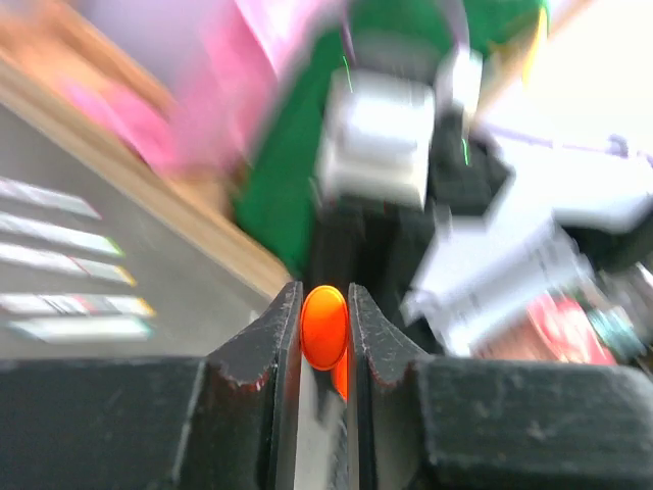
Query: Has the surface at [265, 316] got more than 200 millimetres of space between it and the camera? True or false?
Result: false
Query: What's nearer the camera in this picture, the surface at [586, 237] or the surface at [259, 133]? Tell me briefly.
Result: Closer: the surface at [586, 237]
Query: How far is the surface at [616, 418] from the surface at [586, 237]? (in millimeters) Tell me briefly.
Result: Straight line: 493 millimetres.
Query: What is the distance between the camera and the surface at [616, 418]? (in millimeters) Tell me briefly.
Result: About 32 millimetres.
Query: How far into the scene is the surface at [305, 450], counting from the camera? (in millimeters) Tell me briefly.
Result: Maybe 447 millimetres.
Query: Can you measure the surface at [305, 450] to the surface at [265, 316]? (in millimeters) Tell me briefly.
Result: About 400 millimetres, straight-line.
